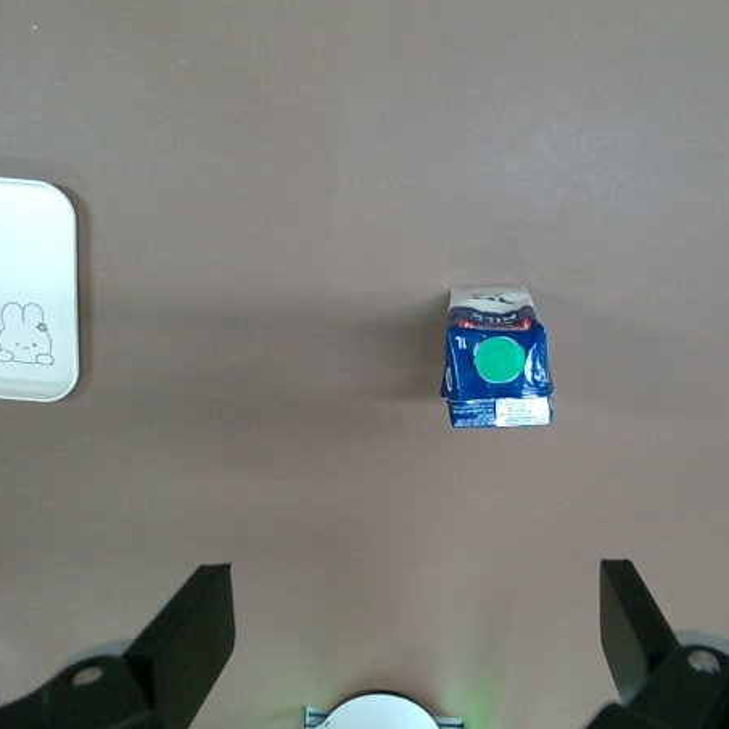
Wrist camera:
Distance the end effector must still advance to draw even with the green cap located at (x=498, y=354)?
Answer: 30.2 centimetres.
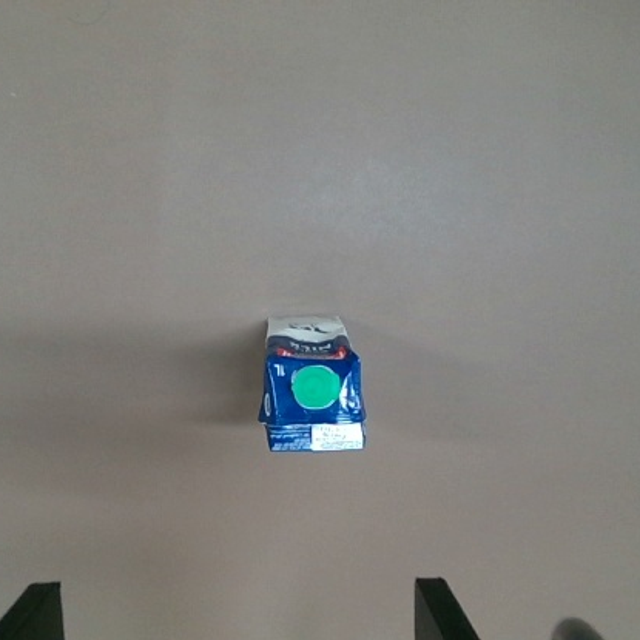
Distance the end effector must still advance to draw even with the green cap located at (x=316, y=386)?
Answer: 30.2 centimetres.
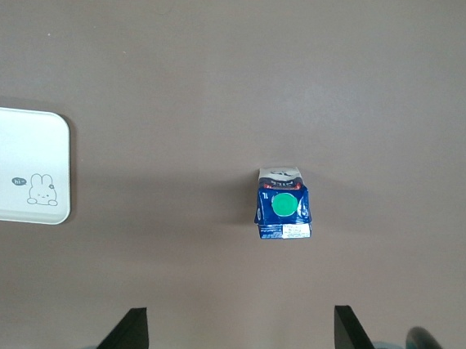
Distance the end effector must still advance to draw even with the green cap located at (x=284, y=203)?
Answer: 30.2 centimetres.
